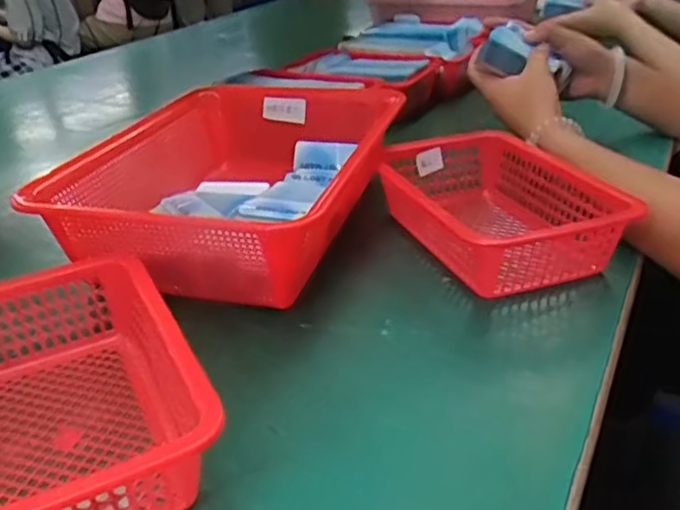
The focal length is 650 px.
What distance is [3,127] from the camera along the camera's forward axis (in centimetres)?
106.4

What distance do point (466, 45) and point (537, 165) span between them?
0.564 m

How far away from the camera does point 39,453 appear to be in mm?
384

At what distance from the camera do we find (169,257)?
495 mm

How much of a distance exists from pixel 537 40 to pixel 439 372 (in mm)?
520

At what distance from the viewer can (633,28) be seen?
1.288m

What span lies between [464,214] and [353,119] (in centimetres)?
19.6

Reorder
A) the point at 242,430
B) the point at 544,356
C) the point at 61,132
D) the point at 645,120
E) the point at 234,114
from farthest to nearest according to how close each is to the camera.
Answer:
the point at 61,132 → the point at 645,120 → the point at 234,114 → the point at 544,356 → the point at 242,430

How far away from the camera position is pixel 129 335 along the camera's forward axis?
0.481 m

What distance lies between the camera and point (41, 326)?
0.461 metres

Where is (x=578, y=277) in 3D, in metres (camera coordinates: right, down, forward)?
(0.196, 0.019, 0.548)

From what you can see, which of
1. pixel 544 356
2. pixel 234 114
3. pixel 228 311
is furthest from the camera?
pixel 234 114

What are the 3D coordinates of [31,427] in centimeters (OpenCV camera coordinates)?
(-19.4, 10.9, 40.3)

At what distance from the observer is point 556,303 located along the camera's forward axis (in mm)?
519

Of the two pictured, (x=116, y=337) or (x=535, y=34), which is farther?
(x=535, y=34)

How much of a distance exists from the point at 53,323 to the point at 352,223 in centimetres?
31.3

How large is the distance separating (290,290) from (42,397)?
18.8cm

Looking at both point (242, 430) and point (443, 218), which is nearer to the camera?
point (242, 430)

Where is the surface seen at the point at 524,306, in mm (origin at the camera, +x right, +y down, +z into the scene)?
(142, 40, 513)

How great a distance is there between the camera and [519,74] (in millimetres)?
746

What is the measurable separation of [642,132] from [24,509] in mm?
843

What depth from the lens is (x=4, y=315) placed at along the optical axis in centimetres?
44.8

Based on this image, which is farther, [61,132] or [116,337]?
[61,132]
